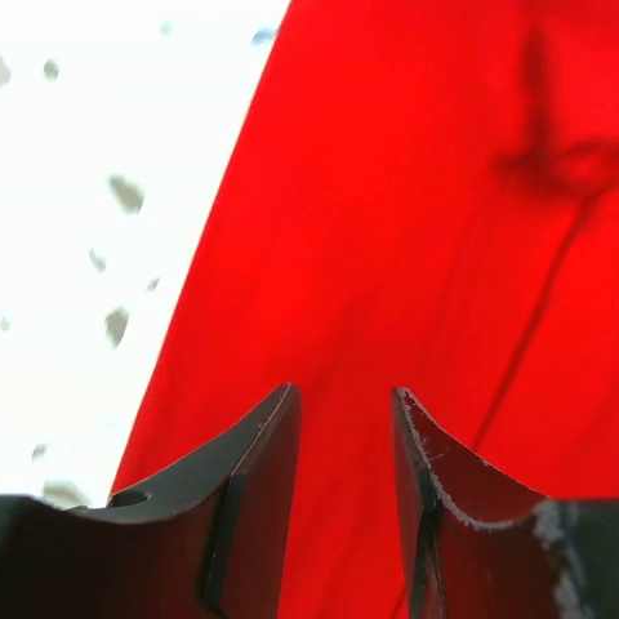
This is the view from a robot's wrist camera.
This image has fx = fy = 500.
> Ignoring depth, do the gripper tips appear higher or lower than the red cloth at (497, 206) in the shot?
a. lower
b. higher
a
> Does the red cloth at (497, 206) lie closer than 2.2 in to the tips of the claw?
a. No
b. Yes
a
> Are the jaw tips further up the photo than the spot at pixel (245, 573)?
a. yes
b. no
a
